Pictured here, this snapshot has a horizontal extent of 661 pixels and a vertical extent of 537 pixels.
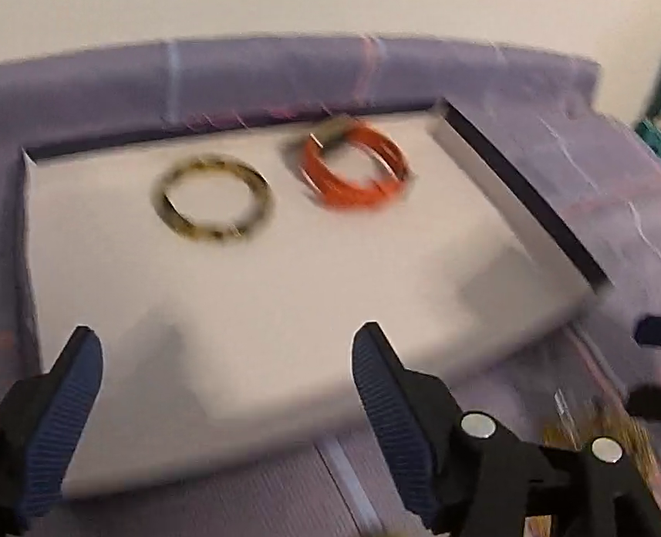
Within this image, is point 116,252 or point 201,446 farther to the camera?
point 116,252

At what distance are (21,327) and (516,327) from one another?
24.4cm

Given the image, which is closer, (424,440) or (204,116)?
(424,440)

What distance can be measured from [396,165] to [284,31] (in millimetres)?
142

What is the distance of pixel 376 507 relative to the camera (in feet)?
0.58

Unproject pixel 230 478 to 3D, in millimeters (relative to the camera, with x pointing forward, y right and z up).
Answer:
(169, -35, -82)

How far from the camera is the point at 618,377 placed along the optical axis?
0.814 ft

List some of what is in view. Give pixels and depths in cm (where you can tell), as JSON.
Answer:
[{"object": "mottled gold-black bangle", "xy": [212, 207]}, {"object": "white shallow box", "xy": [145, 330], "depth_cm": 19.6}, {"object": "orange band", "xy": [352, 167]}]

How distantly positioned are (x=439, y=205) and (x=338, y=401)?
156 mm

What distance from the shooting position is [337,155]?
30.9cm

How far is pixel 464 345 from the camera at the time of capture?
9.36 inches

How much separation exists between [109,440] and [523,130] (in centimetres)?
40.7

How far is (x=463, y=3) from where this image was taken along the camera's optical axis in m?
0.39

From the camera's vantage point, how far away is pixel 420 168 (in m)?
0.33

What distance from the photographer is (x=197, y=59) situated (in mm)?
299

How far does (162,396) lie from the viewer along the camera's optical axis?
180 mm

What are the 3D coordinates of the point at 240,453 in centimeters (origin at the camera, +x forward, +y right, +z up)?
(17.4, -3.2, -7.3)

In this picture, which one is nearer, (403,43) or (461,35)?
(403,43)
